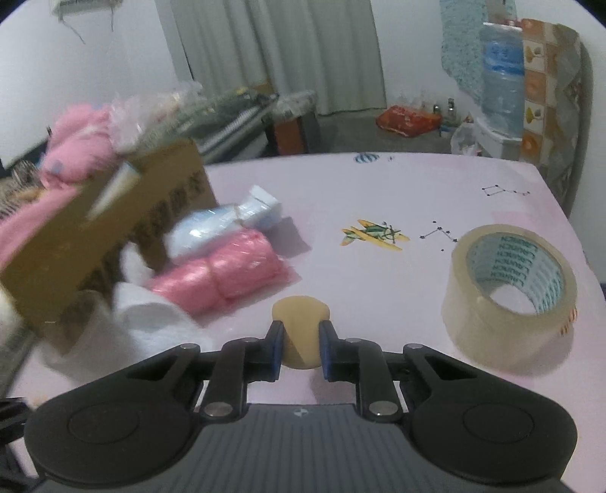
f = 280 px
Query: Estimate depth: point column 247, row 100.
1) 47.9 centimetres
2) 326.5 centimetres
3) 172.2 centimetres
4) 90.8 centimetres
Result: 4) 90.8 centimetres
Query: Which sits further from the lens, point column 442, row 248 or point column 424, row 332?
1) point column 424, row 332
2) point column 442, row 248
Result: 2) point column 442, row 248
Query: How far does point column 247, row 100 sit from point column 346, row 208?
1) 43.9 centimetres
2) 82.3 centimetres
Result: 2) 82.3 centimetres
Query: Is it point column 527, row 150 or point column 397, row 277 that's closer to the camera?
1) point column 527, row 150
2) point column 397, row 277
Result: 2) point column 397, row 277
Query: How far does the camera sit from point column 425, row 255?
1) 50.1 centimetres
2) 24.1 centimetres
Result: 2) 24.1 centimetres
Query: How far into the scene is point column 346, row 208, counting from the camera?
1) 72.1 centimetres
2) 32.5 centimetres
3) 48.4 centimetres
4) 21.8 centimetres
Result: 2) 32.5 centimetres
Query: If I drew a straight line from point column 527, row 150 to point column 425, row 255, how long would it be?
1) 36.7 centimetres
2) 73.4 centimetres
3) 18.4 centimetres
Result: 2) 73.4 centimetres
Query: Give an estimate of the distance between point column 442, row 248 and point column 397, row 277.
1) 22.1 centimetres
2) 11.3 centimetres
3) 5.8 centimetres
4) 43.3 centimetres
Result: 3) 5.8 centimetres
